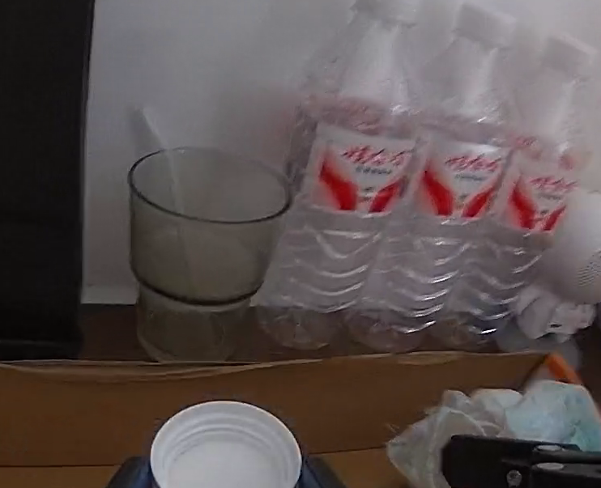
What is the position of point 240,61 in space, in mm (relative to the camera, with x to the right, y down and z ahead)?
(-32, -103, 328)

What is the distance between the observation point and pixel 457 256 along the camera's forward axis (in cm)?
37.2

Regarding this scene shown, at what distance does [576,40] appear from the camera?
0.339 metres

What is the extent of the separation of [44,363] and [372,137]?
19.3cm

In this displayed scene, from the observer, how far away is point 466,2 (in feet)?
1.032

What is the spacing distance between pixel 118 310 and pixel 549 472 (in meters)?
0.304

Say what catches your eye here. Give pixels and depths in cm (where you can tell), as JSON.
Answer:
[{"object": "white bottle cap", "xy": [223, 465], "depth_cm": 13.4}, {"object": "wrap", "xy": [489, 431]}, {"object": "cardboard box", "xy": [36, 411], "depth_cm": 24.3}]

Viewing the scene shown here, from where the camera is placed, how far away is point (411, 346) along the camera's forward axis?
0.410 m

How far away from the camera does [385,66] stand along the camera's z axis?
0.305m

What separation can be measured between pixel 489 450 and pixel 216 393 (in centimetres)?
14.0

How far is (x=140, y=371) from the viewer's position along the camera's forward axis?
9.90 inches

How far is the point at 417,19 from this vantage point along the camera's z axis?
1.070 ft

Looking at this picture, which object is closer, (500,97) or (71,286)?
(71,286)

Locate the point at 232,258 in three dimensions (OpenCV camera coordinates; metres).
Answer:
(-0.035, 0.007, 0.307)

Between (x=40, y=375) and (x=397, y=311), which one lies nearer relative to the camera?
(x=40, y=375)

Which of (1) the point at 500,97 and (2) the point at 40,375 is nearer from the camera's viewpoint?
(2) the point at 40,375

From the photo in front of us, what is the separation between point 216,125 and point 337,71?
0.271 feet

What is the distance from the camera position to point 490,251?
0.382 metres
